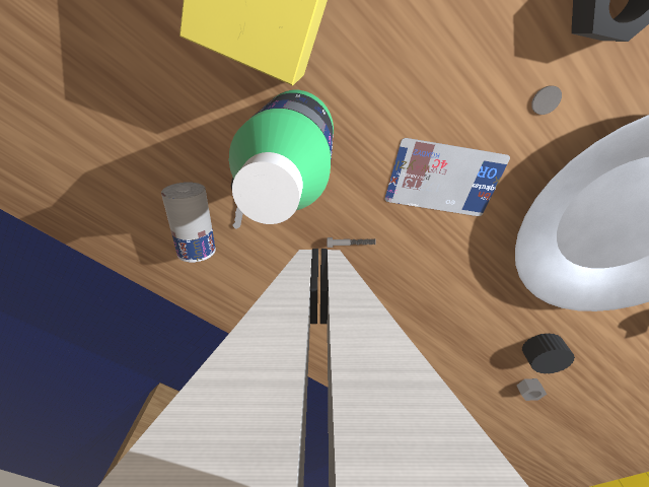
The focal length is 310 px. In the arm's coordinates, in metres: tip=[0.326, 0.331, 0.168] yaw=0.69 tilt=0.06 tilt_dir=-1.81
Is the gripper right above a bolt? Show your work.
Bolt: at (349, 241)
Where the gripper would land: (331, 145)
Offset right in the image ≈ 0.019 m
Offset up in the image ≈ -0.085 m
Image right, in the arm's axes = (cos(yaw), sin(yaw)) = (cos(0.69), sin(0.69)) = (0.771, 0.637)
Image up, in the arm's axes = (-sin(yaw), cos(yaw)) = (-0.637, 0.771)
Move = offset right · image right + offset up · image up = 0.019 · (0.771, 0.637) + (-0.085) · (-0.637, 0.771) = (0.069, -0.053) m
Target = tip + move = (0.326, 0.331) + (0.069, -0.053) = (0.395, 0.278) m
Distance to move = √(0.069² + (-0.053)²) = 0.087 m
Lined up (within 0.02 m)? 0.087 ≥ 0.02, so no
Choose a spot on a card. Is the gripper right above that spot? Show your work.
Card: at (444, 177)
Where the gripper would land: (331, 145)
Offset right in the image ≈ 0.092 m
Offset up in the image ≈ -0.022 m
Image right, in the arm's axes = (cos(yaw), sin(yaw)) = (cos(0.69), sin(0.69)) = (0.771, 0.637)
Image up, in the arm's axes = (-sin(yaw), cos(yaw)) = (-0.637, 0.771)
Move = offset right · image right + offset up · image up = 0.092 · (0.771, 0.637) + (-0.022) · (-0.637, 0.771) = (0.085, 0.042) m
Target = tip + move = (0.326, 0.331) + (0.085, 0.042) = (0.411, 0.373) m
Distance to move = √(0.085² + 0.042²) = 0.095 m
Lined up (within 0.02 m)? 0.095 ≥ 0.02, so no
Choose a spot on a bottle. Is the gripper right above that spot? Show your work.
Bottle: at (282, 157)
Where the gripper would land: (331, 145)
Offset right in the image ≈ -0.019 m
Offset up in the image ≈ 0.024 m (measured parallel to the ground, though from here the point appears below the landing spot)
Image right, in the arm's axes = (cos(yaw), sin(yaw)) = (cos(0.69), sin(0.69)) = (0.771, 0.637)
Image up, in the arm's axes = (-sin(yaw), cos(yaw)) = (-0.637, 0.771)
Move = offset right · image right + offset up · image up = -0.019 · (0.771, 0.637) + 0.024 · (-0.637, 0.771) = (-0.030, 0.006) m
Target = tip + move = (0.326, 0.331) + (-0.030, 0.006) = (0.296, 0.337) m
Distance to move = √((-0.030)² + 0.006²) = 0.031 m
Lined up (within 0.02 m)? 0.031 ≥ 0.02, so no
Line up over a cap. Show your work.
Cap: at (548, 353)
Where the gripper would land: (331, 145)
Offset right in the image ≈ 0.238 m
Offset up in the image ≈ -0.207 m
Image right, in the arm's axes = (cos(yaw), sin(yaw)) = (cos(0.69), sin(0.69)) = (0.771, 0.637)
Image up, in the arm's axes = (-sin(yaw), cos(yaw)) = (-0.637, 0.771)
Move = offset right · image right + offset up · image up = 0.238 · (0.771, 0.637) + (-0.207) · (-0.637, 0.771) = (0.315, -0.008) m
Target = tip + move = (0.326, 0.331) + (0.315, -0.008) = (0.641, 0.323) m
Distance to move = √(0.315² + (-0.008)²) = 0.315 m
Already lined up (within 0.02 m)? 0.315 ≥ 0.02, so no
